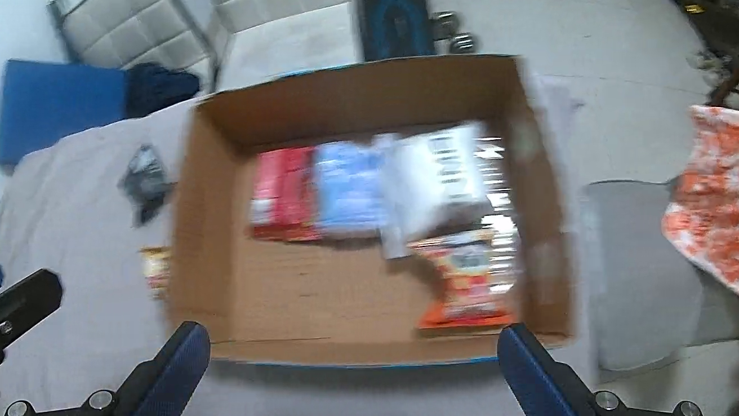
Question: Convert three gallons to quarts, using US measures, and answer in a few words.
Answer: 12 quarts

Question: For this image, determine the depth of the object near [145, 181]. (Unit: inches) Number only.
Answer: 17.1

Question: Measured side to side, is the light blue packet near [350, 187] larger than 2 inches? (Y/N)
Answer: Y

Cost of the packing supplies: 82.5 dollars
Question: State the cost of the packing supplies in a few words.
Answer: 82.5 dollars

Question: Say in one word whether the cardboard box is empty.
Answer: No

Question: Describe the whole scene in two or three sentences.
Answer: An open cardboard box holding several colourful packets sits on a surface covered with a pale cloth. A few small items lie on the cloth to the left of the box, and light-coloured seats and a pale floor are visible around it. Dark gripper parts show at the lower edge of the view.

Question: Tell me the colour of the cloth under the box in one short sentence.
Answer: The cloth is a pale grey-white.

